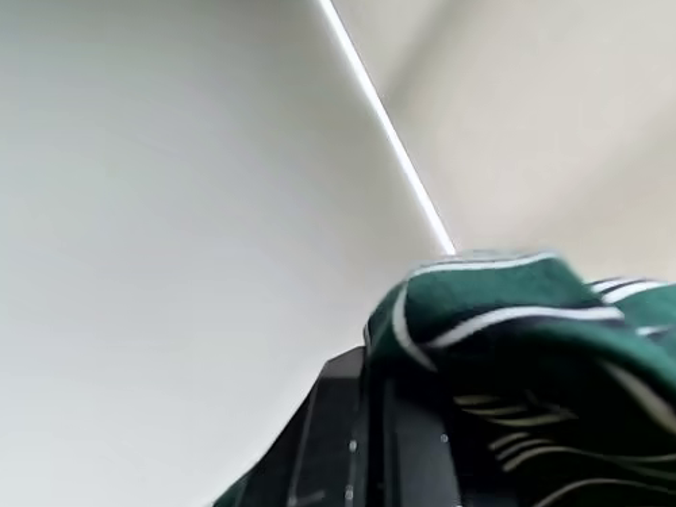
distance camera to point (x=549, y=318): 6.3cm
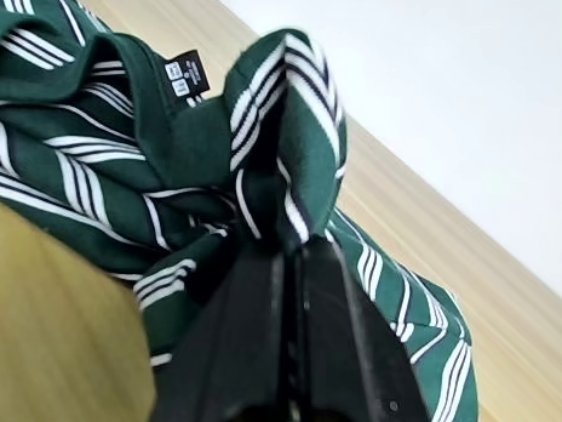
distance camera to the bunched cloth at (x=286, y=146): 8.4cm
